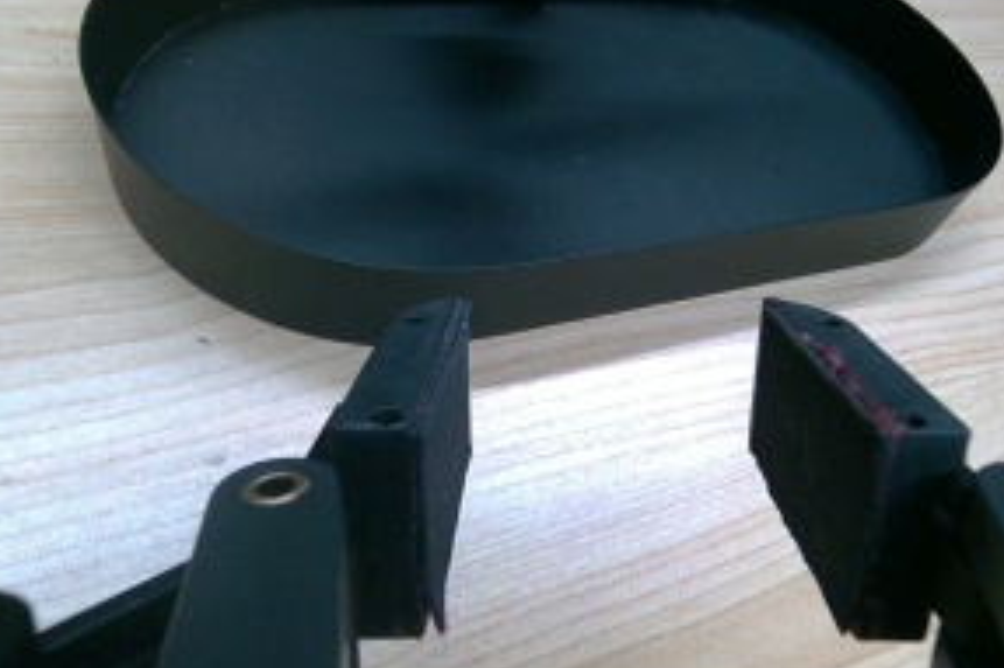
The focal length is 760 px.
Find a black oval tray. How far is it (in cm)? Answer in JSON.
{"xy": [638, 120], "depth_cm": 26.1}
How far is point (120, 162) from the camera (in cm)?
17.0
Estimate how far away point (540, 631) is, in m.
0.154
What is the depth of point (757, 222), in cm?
24.6
